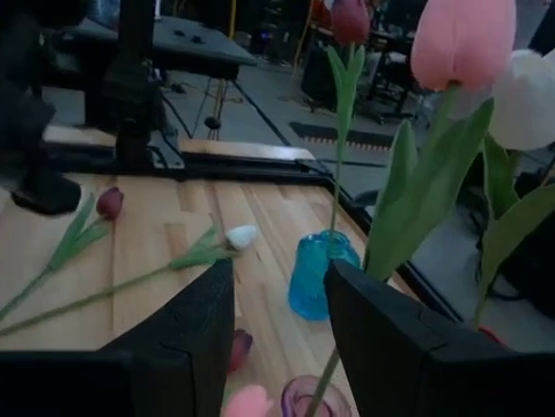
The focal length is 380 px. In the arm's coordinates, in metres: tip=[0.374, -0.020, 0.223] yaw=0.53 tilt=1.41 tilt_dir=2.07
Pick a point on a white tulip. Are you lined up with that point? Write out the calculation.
White tulip: pixel (534, 99)
Spot straight below the gripper: below the picture
Gap right in the picture ≈ 0.103 m
Gap up in the picture ≈ 0.075 m
Picture right, in the arm's axes = (cos(yaw), sin(yaw)) = (cos(0.53), sin(0.53)) = (0.863, 0.506)
Picture up, in the arm's axes = (-sin(yaw), cos(yaw)) = (-0.506, 0.863)
Move = gap right × picture right + gap up × picture up = 0.103 × (0.863, 0.506) + 0.075 × (-0.506, 0.863) = (0.051, 0.117) m
Target = tip + move = (0.374, -0.020) + (0.051, 0.117) = (0.425, 0.097) m
Distance to move = √(0.051² + 0.117²) = 0.128 m
Lined up (within 0.02 m)? 0.128 ≥ 0.02, so no
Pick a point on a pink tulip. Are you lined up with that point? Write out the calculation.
Pink tulip: pixel (459, 42)
Spot straight below the gripper: below the picture
Gap right in the picture ≈ 0.054 m
Gap up in the picture ≈ 0.061 m
Picture right, in the arm's axes = (cos(yaw), sin(yaw)) = (cos(0.53), sin(0.53)) = (0.863, 0.506)
Picture up, in the arm's axes = (-sin(yaw), cos(yaw)) = (-0.506, 0.863)
Move = gap right × picture right + gap up × picture up = 0.054 × (0.863, 0.506) + 0.061 × (-0.506, 0.863) = (0.016, 0.080) m
Target = tip + move = (0.374, -0.020) + (0.016, 0.080) = (0.390, 0.060) m
Distance to move = √(0.016² + 0.080²) = 0.082 m
Lined up (within 0.02 m)? 0.082 ≥ 0.02, so no
